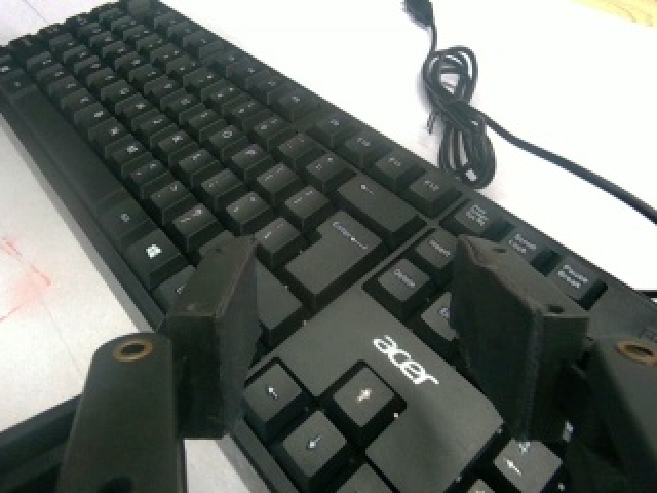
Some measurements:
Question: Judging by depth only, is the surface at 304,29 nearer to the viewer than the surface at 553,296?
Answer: no

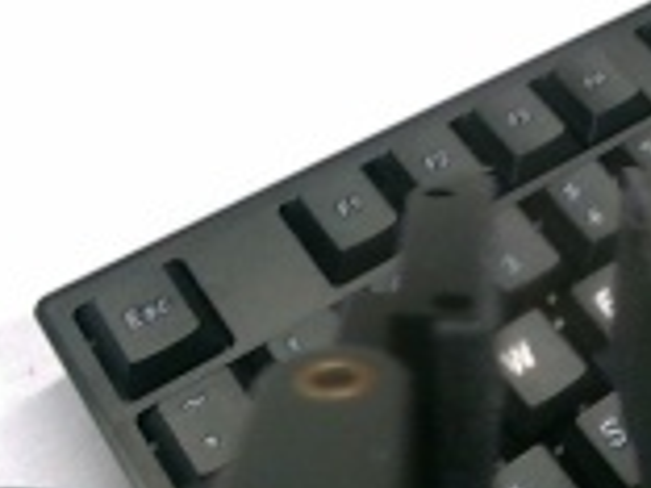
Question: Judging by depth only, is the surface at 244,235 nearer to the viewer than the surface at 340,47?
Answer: yes

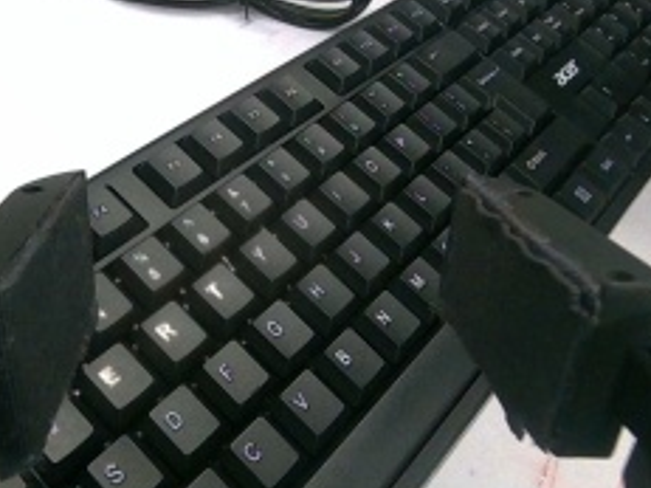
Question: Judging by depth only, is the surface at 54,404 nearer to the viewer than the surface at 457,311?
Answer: yes

